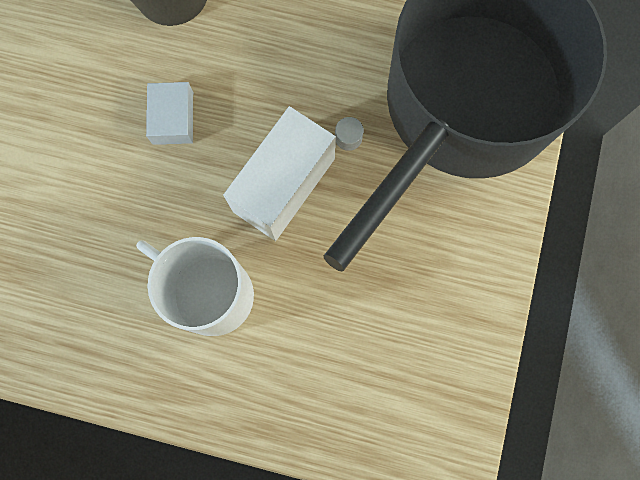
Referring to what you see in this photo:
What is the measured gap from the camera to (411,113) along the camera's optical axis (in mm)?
641

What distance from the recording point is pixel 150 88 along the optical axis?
2.323ft

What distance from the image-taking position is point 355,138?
2.297ft

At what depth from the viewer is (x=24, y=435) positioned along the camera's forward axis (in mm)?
1068

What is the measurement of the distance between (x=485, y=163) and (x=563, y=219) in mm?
847

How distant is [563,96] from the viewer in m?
0.716

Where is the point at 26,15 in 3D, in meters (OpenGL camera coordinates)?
(-0.338, 0.259, -0.757)

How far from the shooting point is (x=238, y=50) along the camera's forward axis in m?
0.747

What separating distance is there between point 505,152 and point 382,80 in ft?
0.605

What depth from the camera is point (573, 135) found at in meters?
1.461

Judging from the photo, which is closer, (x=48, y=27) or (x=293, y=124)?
(x=293, y=124)

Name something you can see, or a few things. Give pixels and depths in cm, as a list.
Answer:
- box (169, 113): 70.2 cm
- block (281, 173): 64.2 cm

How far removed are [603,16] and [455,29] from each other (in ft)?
3.150

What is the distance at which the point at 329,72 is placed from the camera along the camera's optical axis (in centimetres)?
74.1

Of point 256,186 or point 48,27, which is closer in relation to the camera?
point 256,186

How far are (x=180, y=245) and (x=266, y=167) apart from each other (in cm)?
11.5

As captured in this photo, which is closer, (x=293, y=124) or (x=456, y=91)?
(x=293, y=124)

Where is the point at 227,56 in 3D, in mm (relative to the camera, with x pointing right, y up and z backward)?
(-105, 208, -745)
